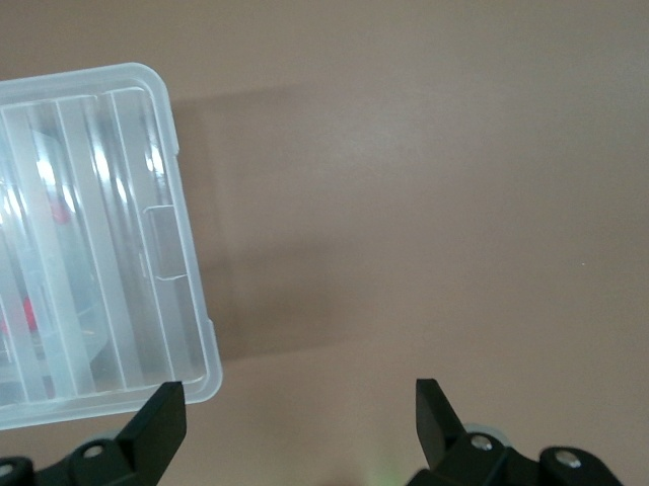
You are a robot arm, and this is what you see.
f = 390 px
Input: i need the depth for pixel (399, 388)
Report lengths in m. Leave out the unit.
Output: 0.667
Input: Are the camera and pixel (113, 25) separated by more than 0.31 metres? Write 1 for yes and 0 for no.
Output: 1
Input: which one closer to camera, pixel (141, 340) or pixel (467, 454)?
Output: pixel (467, 454)
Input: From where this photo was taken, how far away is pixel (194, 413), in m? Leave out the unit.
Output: 0.667
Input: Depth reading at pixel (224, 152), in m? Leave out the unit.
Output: 0.604
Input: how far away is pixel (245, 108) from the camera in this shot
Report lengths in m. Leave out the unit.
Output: 0.595
